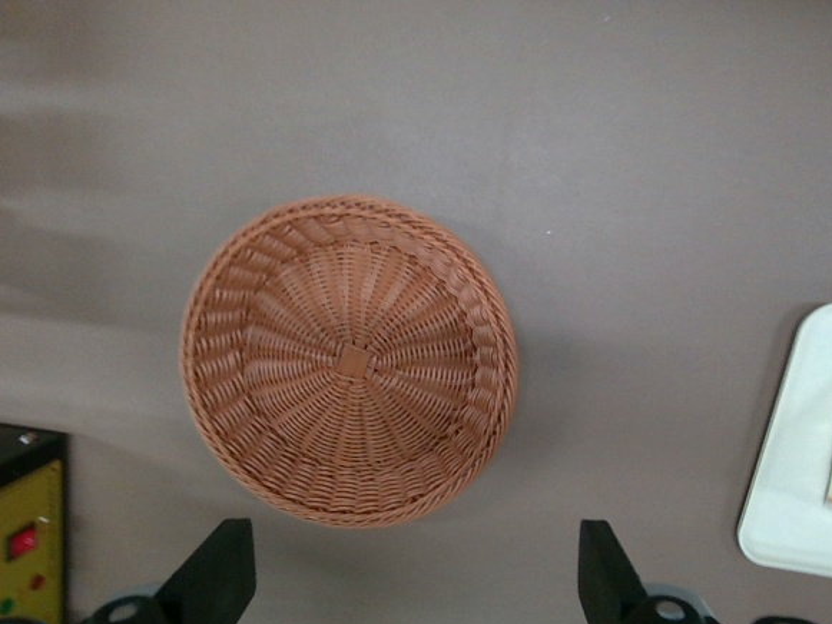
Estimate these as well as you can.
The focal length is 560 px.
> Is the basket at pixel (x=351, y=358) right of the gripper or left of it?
left
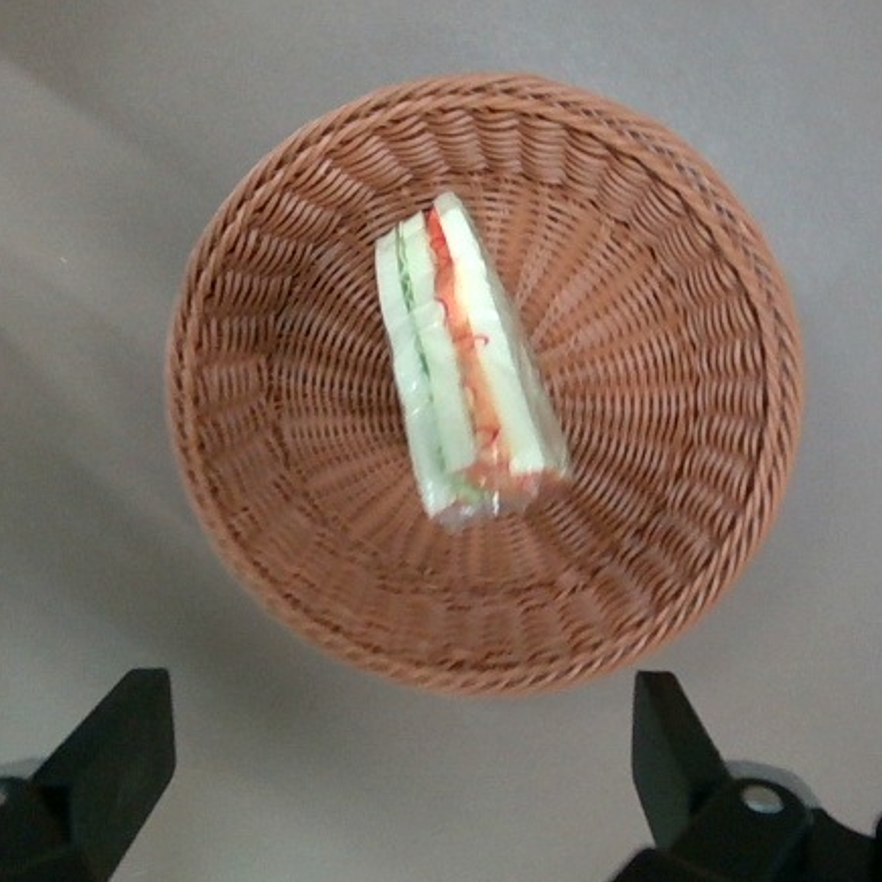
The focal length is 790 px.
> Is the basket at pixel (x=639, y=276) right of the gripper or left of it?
right
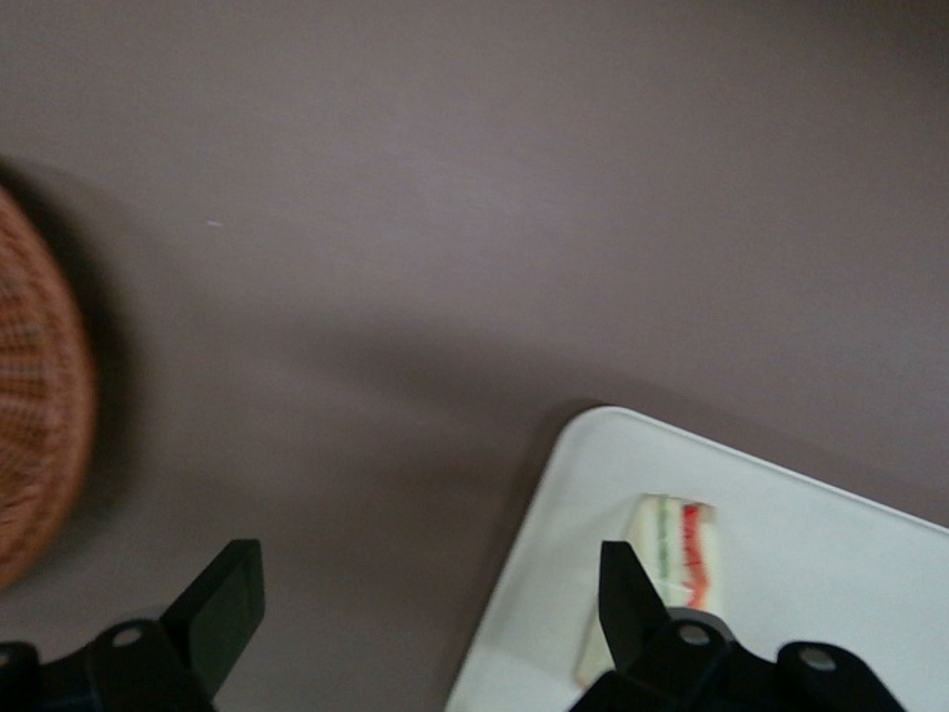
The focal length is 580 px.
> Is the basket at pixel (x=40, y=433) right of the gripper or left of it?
left
